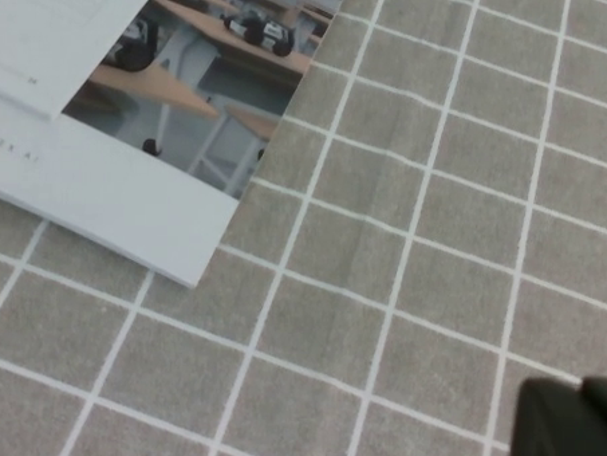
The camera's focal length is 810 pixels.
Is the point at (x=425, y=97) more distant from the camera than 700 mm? No.
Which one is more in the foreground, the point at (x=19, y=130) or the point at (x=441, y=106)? The point at (x=19, y=130).
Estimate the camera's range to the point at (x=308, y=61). Approximately 394 mm.
